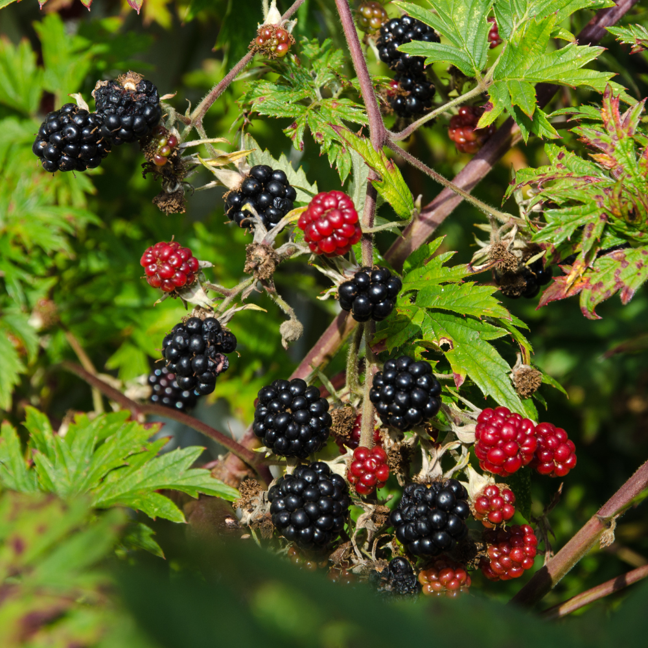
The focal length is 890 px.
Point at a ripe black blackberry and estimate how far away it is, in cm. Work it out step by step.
Location: (310, 505)
Opposite edges: (302, 547), (318, 461)
Span in pixels = sqrt((318 - 302)^2 + (547 - 461)^2) = 87 px
Real span: about 2.0 cm
Depth = focal length * real span / span in pixels = 890 * 2.0 / 87 = 20.5 cm
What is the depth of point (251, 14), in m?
0.274
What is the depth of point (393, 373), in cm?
20.5
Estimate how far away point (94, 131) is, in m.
0.217
